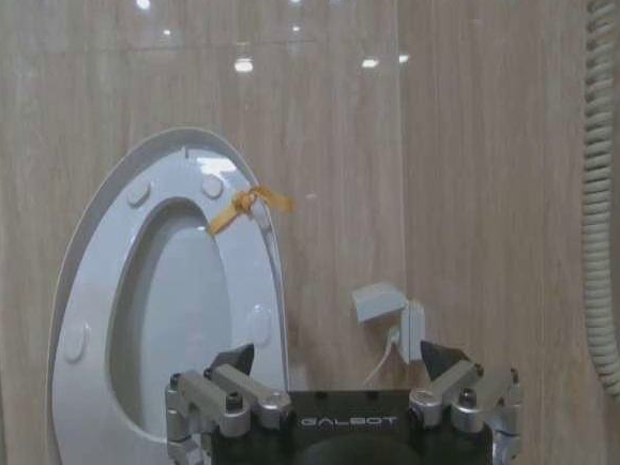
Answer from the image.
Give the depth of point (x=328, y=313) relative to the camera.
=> 91.5 cm
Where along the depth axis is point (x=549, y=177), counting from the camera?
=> 35.9 cm
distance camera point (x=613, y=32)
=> 28.0 cm
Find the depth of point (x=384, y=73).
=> 91.5 cm
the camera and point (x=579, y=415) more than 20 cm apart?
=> yep
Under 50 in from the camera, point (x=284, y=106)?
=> yep
